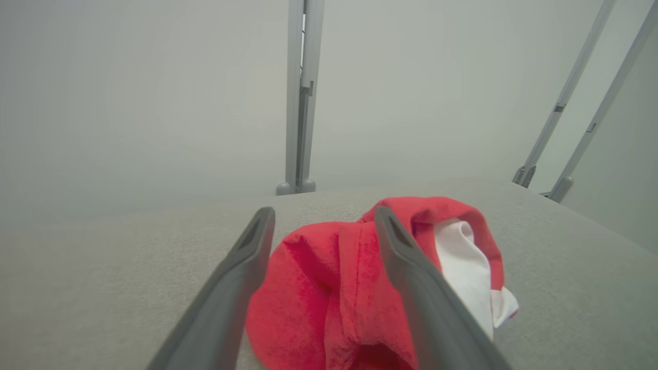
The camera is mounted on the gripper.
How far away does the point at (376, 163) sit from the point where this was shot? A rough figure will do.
0.77 metres.
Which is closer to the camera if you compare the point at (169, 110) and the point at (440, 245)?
The point at (440, 245).
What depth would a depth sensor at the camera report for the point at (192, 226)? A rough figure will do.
0.30 metres.
